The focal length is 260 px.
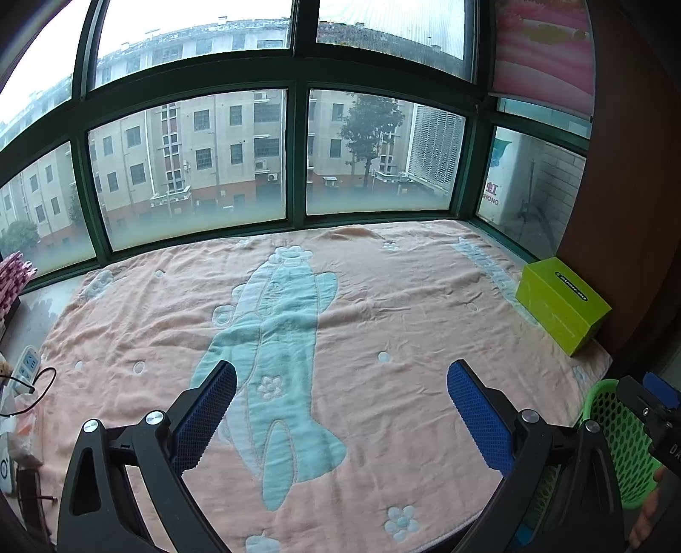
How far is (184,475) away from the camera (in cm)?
20.6

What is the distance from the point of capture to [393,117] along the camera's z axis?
0.65m

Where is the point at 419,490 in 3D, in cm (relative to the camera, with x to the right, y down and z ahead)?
(8.8, 22.3, 21.7)

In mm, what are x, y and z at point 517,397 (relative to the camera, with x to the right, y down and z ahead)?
(271, 166, 307)

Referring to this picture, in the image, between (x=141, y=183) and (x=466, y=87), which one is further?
(x=466, y=87)

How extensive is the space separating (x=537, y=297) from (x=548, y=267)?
0.08 m

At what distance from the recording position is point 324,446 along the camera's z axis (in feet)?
0.87

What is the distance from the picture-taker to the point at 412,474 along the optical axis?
0.768ft

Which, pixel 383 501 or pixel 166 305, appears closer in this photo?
pixel 383 501

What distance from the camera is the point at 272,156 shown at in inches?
24.37

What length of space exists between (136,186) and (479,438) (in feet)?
2.71

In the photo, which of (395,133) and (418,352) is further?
(395,133)

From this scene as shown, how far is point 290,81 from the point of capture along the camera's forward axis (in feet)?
1.57

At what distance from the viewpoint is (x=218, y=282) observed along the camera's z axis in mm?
504

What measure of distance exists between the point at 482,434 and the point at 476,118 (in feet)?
3.21

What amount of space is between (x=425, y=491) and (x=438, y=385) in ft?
0.52

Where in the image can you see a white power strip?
[26, 368]

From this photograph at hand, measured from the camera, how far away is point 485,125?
2.262ft

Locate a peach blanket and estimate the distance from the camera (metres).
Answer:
[383,306], 0.471 metres
